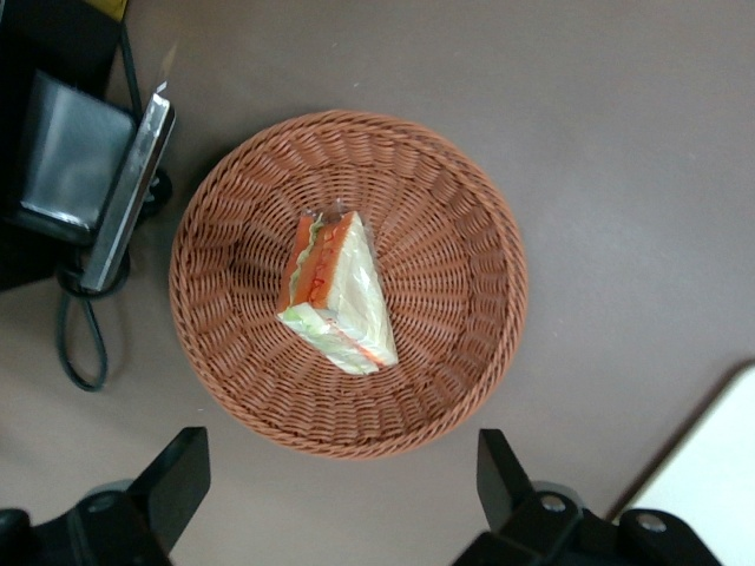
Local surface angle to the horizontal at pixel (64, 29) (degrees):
89
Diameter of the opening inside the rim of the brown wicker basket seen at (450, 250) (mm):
273
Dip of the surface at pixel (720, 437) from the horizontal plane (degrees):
3
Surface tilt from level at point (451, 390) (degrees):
65
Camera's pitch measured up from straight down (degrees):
13
